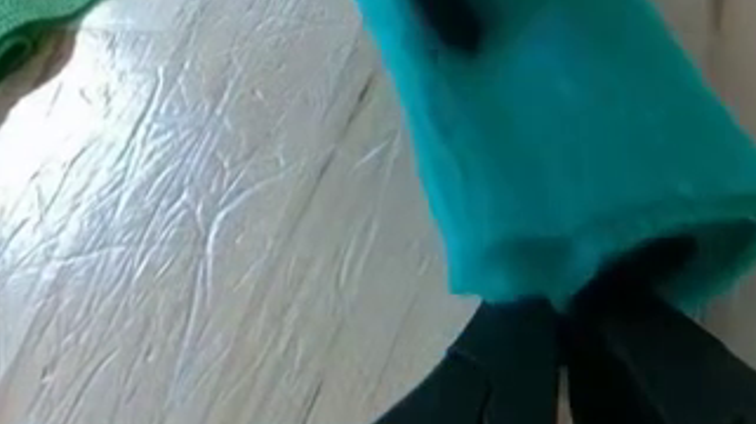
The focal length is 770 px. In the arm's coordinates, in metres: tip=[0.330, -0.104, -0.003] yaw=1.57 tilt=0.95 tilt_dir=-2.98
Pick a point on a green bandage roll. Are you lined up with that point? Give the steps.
Green bandage roll: pixel (561, 133)
Where the gripper would land, going straight down: (551, 292)
Error right in the image ≈ 0.007 m
Error up in the image ≈ 0.009 m
Image right, in the arm's axes = (cos(yaw), sin(yaw)) = (cos(1.57), sin(1.57)) = (0.001, 1.000)
Image up, in the arm's axes = (-sin(yaw), cos(yaw)) = (-1.000, 0.001)
Move = error right × image right + error up × image up = 0.007 × (0.001, 1.000) + 0.009 × (-1.000, 0.001) = (-0.009, 0.007) m
Goal = tip + move = (0.330, -0.104) + (-0.009, 0.007) = (0.321, -0.097) m
Length of the move = √((-0.009)² + 0.007²) = 0.011 m
Lined up (within 0.02 m)? 0.011 < 0.02, so yes
